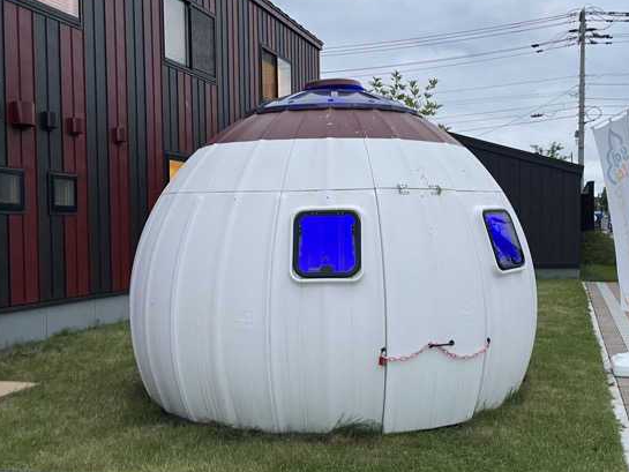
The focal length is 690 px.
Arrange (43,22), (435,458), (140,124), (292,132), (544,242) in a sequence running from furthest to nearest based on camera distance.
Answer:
(544,242) > (140,124) > (43,22) > (292,132) > (435,458)

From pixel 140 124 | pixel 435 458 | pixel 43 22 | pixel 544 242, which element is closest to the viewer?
pixel 435 458

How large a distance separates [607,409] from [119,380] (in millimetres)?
5510

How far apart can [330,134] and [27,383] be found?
16.0 ft

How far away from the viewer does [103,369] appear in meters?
8.94

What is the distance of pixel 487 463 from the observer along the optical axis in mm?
5230

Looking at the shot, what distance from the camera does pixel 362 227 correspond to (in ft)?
18.8

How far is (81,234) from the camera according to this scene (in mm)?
11919

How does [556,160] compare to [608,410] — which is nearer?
[608,410]

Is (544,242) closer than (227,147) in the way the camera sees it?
No

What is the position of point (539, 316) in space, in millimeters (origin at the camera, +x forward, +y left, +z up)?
(12597, -4217, -1512)

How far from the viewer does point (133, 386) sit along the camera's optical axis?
314 inches

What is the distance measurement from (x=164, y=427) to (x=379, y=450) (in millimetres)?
2052

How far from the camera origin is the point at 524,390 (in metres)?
7.35

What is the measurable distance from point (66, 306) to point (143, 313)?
5.67 m

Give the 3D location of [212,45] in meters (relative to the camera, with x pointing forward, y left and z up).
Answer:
(16.00, 2.29, 4.32)

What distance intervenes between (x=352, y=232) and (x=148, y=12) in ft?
32.0

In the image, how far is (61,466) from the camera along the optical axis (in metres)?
5.51

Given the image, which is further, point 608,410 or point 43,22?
point 43,22

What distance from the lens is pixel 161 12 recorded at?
14119 millimetres

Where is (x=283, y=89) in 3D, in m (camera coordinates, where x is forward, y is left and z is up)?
(19.79, 0.86, 4.15)

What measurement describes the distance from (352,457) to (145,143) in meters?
9.82

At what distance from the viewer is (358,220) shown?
5.77m
